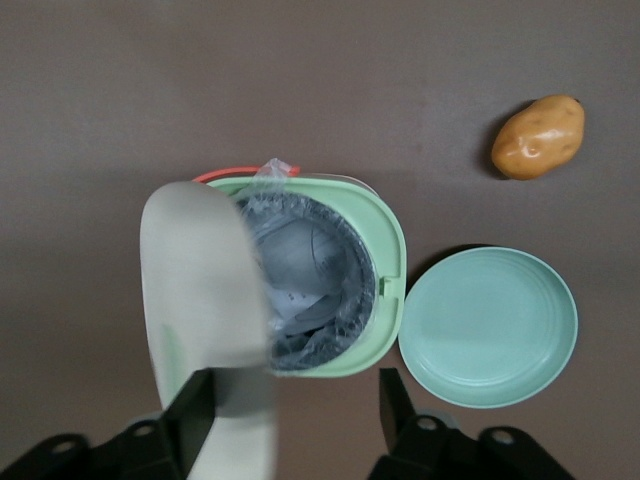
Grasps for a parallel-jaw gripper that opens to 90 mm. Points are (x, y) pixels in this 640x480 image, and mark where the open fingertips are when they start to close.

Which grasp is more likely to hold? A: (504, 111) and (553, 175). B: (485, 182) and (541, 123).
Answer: A

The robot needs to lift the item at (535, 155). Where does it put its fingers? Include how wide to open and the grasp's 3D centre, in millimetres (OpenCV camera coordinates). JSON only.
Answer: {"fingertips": [[513, 102], [554, 175]], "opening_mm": 86, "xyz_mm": [213, -103, 388]}

